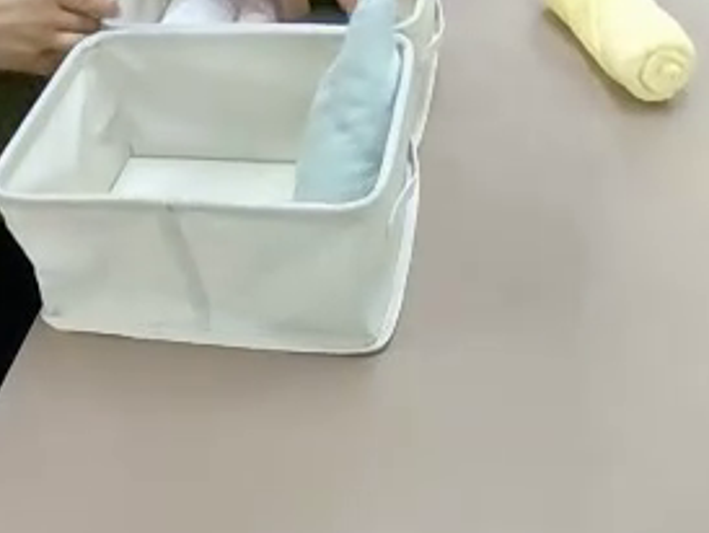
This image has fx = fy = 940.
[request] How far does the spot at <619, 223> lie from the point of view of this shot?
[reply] 76.3 centimetres
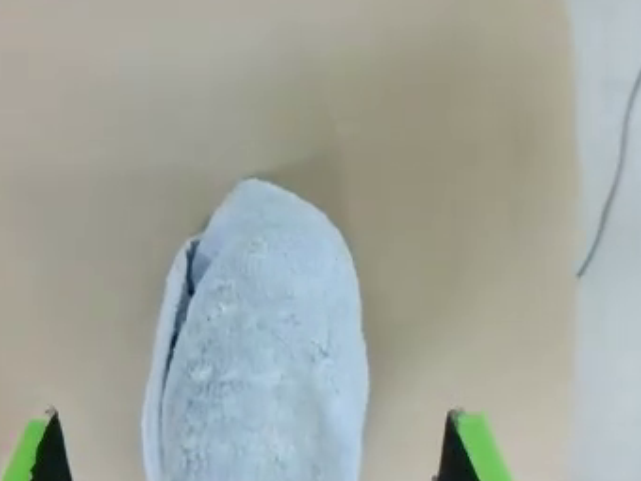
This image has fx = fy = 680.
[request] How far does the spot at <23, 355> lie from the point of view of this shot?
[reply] 32.2 centimetres
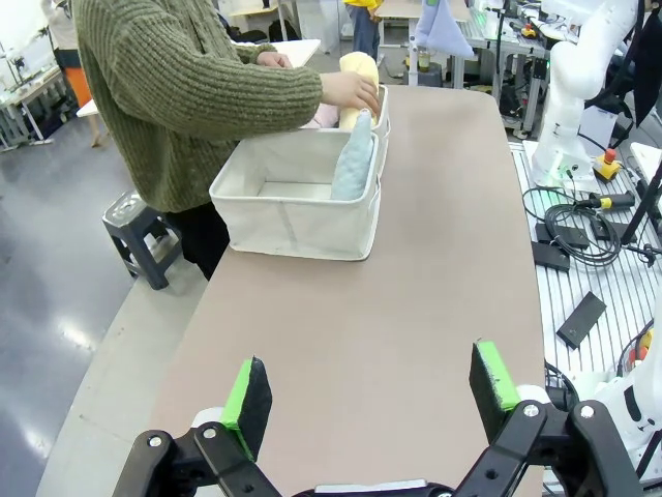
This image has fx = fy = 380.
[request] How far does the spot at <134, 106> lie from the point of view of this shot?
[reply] 54.0 centimetres
